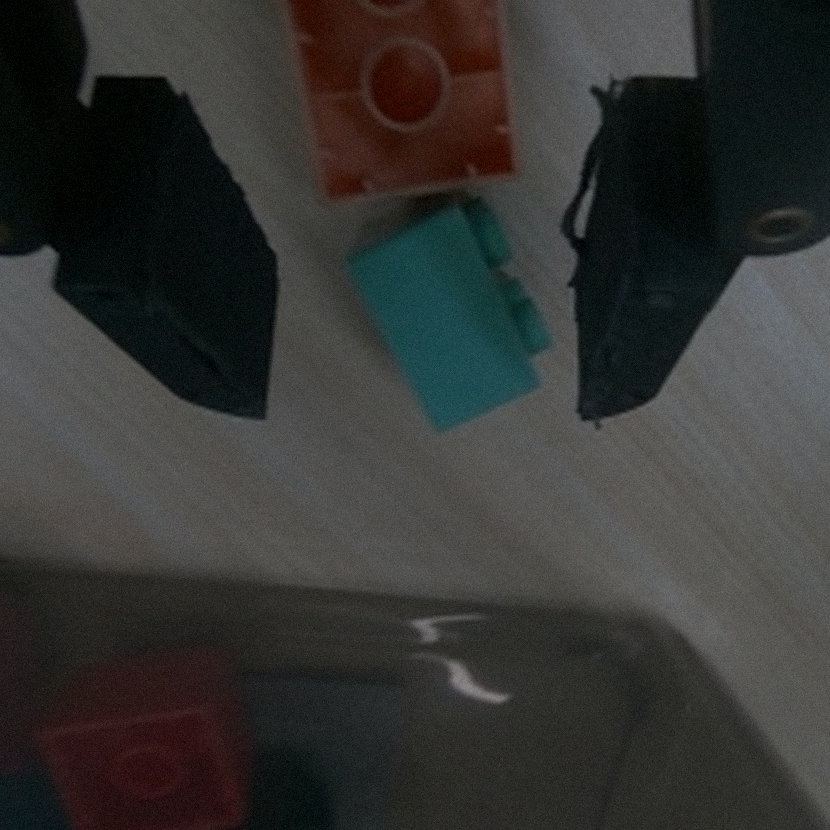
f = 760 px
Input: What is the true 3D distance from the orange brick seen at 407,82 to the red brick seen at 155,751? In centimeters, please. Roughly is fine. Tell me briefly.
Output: My estimate is 13 cm.
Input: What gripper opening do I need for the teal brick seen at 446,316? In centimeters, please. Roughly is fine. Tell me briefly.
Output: I'd put it at 2 cm.
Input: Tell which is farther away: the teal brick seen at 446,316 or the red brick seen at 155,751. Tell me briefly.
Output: That would be the red brick.
